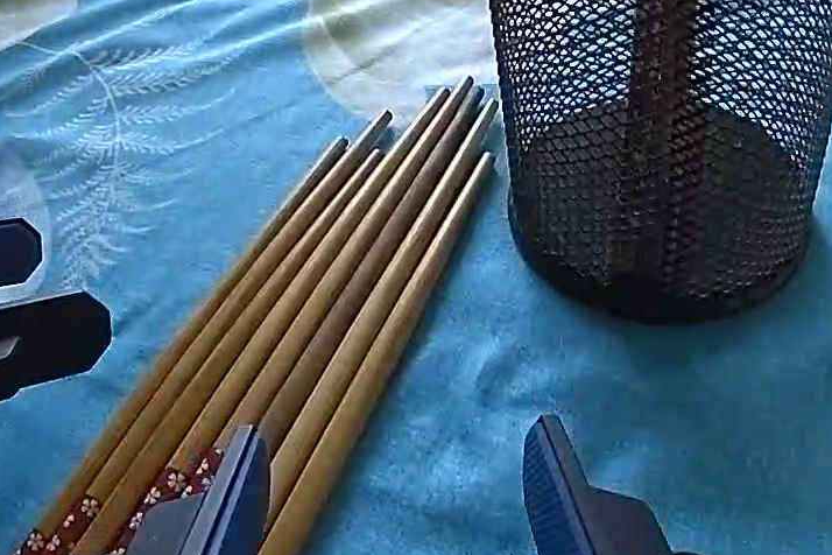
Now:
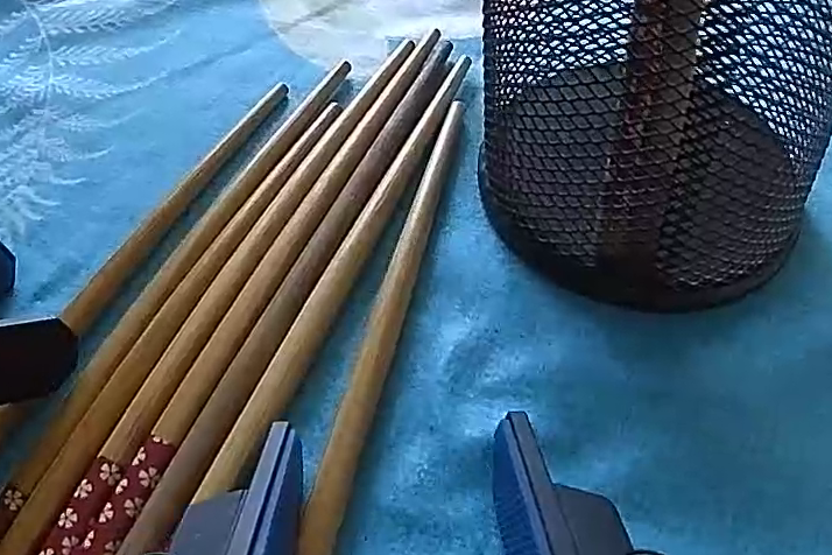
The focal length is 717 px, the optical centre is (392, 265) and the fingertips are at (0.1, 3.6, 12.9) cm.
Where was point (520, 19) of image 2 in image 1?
[531, 63]
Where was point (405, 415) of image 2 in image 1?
[439, 425]
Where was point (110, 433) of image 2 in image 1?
[176, 447]
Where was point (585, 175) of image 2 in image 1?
[599, 201]
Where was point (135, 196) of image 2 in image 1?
[198, 243]
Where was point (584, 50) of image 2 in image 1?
[591, 87]
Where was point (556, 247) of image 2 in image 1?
[575, 269]
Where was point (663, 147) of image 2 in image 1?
[658, 171]
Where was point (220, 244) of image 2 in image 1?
[274, 280]
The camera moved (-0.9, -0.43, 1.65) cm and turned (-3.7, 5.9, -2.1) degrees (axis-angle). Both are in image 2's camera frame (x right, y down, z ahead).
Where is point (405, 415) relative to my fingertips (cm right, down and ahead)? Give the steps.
Same point in image 1: (439, 425)
Lens distortion: small
Corrected for the turn = (439, 425) rotated by (3.7, -5.9, 2.1) degrees = (360, 377)
Parallax in x = 360 - 405 = -45 px
Pixels from centre = 360 - 392 = -32 px
Depth = (focal length * move right - pixels from centre * move ahead) / parallax = (717 * (-0.9) - (-32) * 1.65) / (-45) = (-645.3 - (-52.8)) / (-45) = -592.5 / (-45) = 13.2 cm
Right of the camera = (x - centre x) * depth / focal length = (405 - 392) * 13.2 / 717 = 0.2 cm
Down from the camera = (y - centre y) * depth / focal length = (415 - 265) * 13.2 / 717 = 2.8 cm
From the fingertips = (right, down, depth) - fingertips = (0.2, 2.8, 13.2) - (0.1, 3.6, 12.9) = (0.1, -0.8, 0.3) cm
Would the fingertips close on that exact spot? yes
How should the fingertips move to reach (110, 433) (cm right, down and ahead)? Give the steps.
Same point in image 1: (176, 447)
Lens distortion: significant, but it mostly cancels in the depth
Corrected for the turn = (176, 447) rotated by (3.7, -5.9, 2.1) degrees = (90, 395)
Parallax in y = 395 - 433 = -38 px
Pixels from centre = 395 - 265 = 130 px
Depth = (focal length * move down - pixels from centre * move ahead) / parallax = (717 * (-0.43) - 130 * 1.65) / (-38) = (-308.31 - 214.5) / (-38) = -522.81 / (-38) = 13.8 cm
Right of the camera ~ -5.8 cm
Down from the camera ~ 3.5 cm
From the fingertips = (right, down, depth) - fingertips = (-5.8, 3.5, 13.8) - (0.1, 3.6, 12.9) = (-5.9, -0.1, 0.9) cm
Would the fingertips close on that exact spot? no
